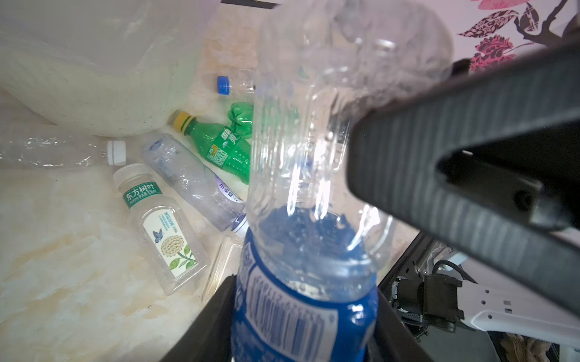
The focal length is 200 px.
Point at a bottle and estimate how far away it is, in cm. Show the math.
Location: (176, 255)
Opposite edges: (127, 165), (189, 279)
Apparent size = √((189 - 127)² + (279 - 165)²) = 130 px
True size ≈ 15.9 cm
Depth = focal length · true size / apparent size = 200 · 15.9 / 130 = 24.5 cm
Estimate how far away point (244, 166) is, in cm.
32.6
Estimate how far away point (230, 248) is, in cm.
28.2
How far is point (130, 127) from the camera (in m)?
0.278
